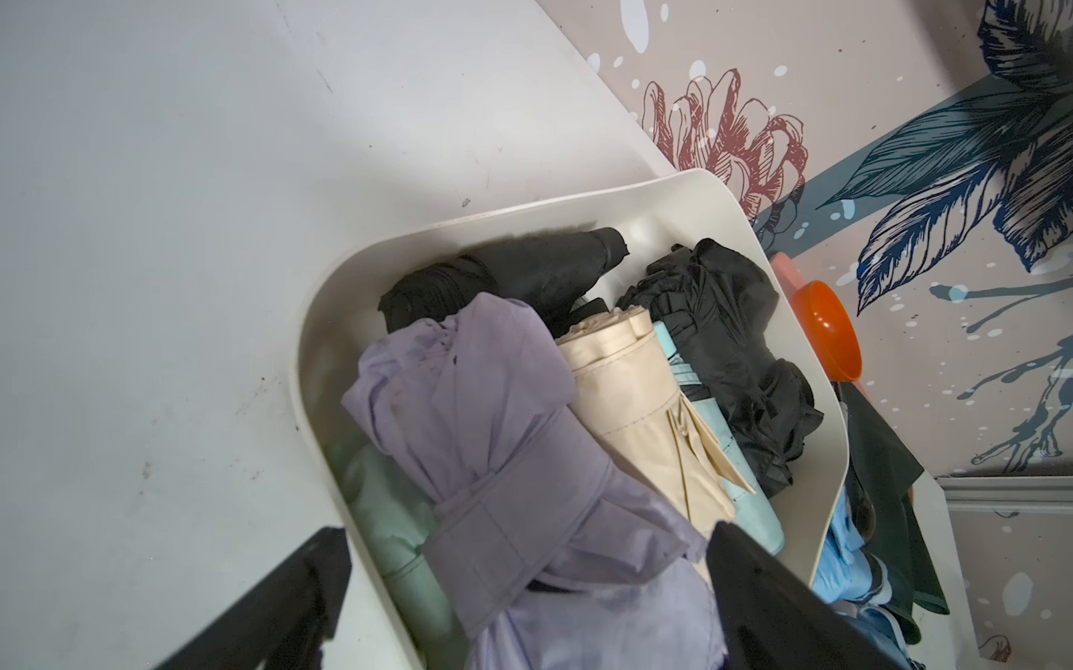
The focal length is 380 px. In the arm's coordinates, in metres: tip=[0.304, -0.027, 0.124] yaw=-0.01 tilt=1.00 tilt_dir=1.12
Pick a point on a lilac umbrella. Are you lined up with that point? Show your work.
Lilac umbrella: at (504, 464)
Going straight down, the gripper lands at: (484, 533)
Gap right in the image ≈ 0.004 m
Gap up in the image ≈ 0.018 m
Image right, in the arm's axes = (cos(yaw), sin(yaw)) = (cos(-0.01), sin(-0.01)) = (1.000, -0.010)
Image up, in the arm's axes = (-sin(yaw), cos(yaw)) = (0.010, 1.000)
Move = gap right × image right + gap up × image up = 0.004 × (1.000, -0.010) + 0.018 × (0.010, 1.000) = (0.004, 0.018) m
Target = tip + move = (0.304, -0.027) + (0.004, 0.018) = (0.308, -0.009) m
Distance to move = √(0.004² + 0.018²) = 0.018 m
Lined up (within 0.02 m)? 0.018 < 0.02, so yes
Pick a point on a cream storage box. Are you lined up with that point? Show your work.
Cream storage box: at (325, 301)
Going straight down, the gripper lands at: (484, 533)
Gap right in the image ≈ -0.053 m
Gap up in the image ≈ 0.066 m
Image right, in the arm's axes = (cos(yaw), sin(yaw)) = (cos(-0.01), sin(-0.01)) = (1.000, -0.010)
Image up, in the arm's axes = (-sin(yaw), cos(yaw)) = (0.010, 1.000)
Move = gap right × image right + gap up × image up = -0.053 × (1.000, -0.010) + 0.066 × (0.010, 1.000) = (-0.052, 0.067) m
Target = tip + move = (0.304, -0.027) + (-0.052, 0.067) = (0.252, 0.040) m
Distance to move = √((-0.052)² + 0.067²) = 0.085 m
Lined up (within 0.02 m)? 0.085 ≥ 0.02, so no
